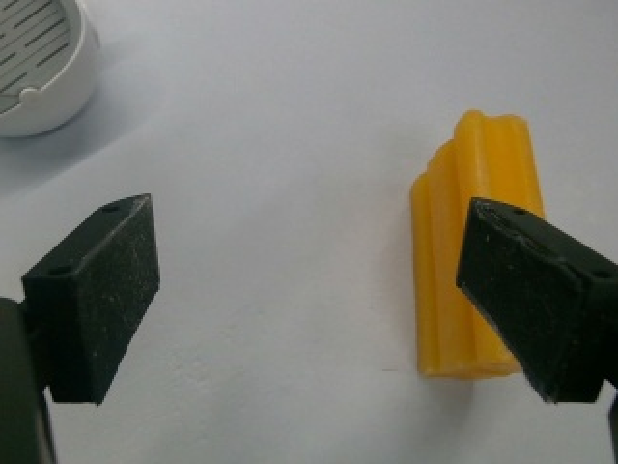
How distant is pixel [78, 348] from pixel [228, 122] in cm? Return JSON.
=> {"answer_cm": 20.2}
Out of pixel [362, 434] and pixel [584, 267], which one is the farther away? Return JSON.
=> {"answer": "pixel [362, 434]"}
Which one's further back, pixel [228, 122] or pixel [431, 223]? Return JSON.
=> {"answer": "pixel [228, 122]"}
Less than 20 centimeters between the lens and pixel [559, 97]? Return JSON.
=> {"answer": false}
Tell me how far into the scene pixel [78, 348] sits, measured from the camera. [cm] Return JSON.
=> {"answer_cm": 7.0}
Quick check: how far is pixel [559, 97] from pixel [362, 434] in cm? Return JSON.
=> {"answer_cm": 25.6}
How far away from the viewer does pixel [309, 281] sit in cm? Return JSON.
=> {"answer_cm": 21.8}
